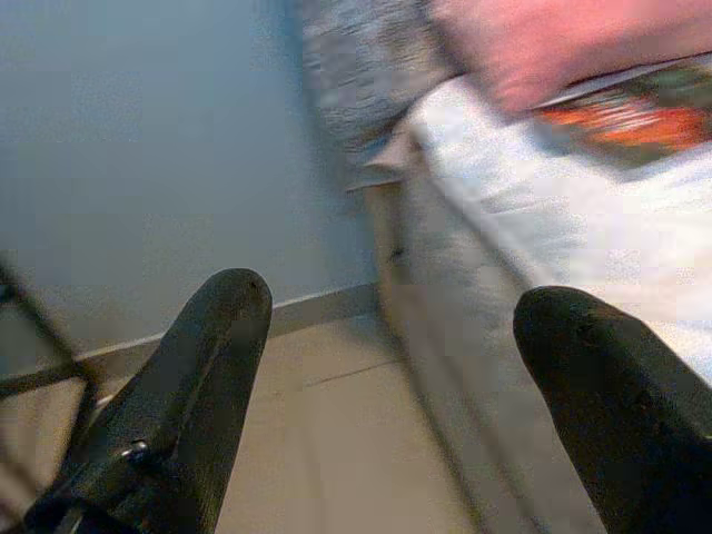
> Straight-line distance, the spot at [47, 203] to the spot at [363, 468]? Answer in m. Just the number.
0.772
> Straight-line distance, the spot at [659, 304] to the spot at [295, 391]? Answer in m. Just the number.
0.802
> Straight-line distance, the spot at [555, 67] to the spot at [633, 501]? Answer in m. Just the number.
0.520
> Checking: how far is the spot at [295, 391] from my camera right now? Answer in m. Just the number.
0.981
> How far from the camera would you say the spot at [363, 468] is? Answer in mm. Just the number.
839
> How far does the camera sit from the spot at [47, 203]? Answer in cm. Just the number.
84.7
